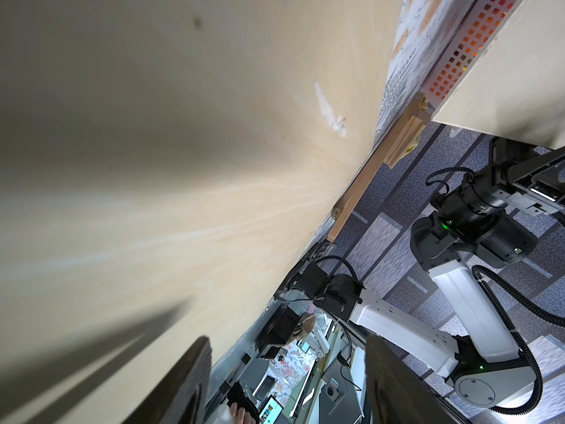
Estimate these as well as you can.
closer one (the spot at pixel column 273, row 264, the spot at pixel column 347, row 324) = spot at pixel column 273, row 264
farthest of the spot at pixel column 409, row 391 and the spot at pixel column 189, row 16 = spot at pixel column 409, row 391
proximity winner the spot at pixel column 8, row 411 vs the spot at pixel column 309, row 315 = spot at pixel column 8, row 411
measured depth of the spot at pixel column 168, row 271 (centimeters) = 6.7
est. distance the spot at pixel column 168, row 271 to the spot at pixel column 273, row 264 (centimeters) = 15.2
